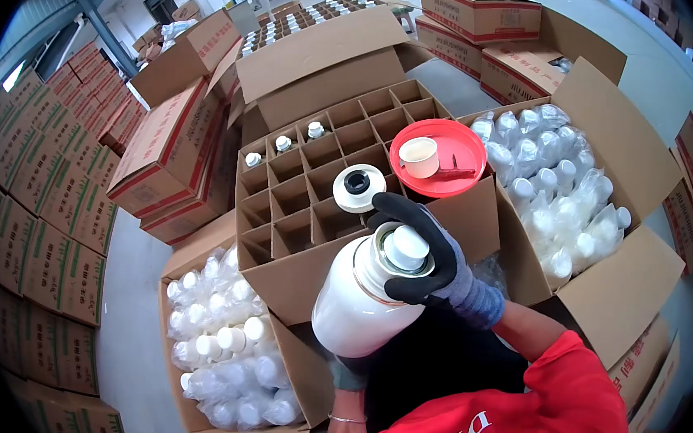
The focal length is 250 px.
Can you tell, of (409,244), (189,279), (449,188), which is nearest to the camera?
(409,244)

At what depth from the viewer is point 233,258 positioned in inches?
30.96

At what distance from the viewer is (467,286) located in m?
0.234

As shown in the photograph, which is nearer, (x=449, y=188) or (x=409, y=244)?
(x=409, y=244)

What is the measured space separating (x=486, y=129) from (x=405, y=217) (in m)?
0.741

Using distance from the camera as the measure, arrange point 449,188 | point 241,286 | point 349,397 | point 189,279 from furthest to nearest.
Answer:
point 189,279, point 241,286, point 449,188, point 349,397

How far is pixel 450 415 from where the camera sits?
282 millimetres

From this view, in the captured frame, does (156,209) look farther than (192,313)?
Yes

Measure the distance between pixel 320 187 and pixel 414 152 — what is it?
28.5cm

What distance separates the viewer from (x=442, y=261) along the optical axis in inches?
9.03

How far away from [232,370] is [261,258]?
0.388 metres

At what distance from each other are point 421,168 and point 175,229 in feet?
4.104

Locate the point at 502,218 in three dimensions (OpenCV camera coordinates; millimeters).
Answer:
(476, 9, 664)

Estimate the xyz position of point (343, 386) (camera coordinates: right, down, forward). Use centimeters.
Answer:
(-0.7, 28.4, 35.2)

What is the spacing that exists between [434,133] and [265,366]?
79.1 centimetres

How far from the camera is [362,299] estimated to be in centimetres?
27.1

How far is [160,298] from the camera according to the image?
2.783 ft

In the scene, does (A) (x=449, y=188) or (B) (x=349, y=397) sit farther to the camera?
(A) (x=449, y=188)

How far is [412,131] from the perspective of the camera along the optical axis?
1.946 feet

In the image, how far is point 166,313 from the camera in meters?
0.799

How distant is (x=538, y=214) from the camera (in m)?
0.555

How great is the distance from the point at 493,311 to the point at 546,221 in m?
0.508

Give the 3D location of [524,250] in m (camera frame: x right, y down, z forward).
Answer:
(0.504, 0.102, 0.583)
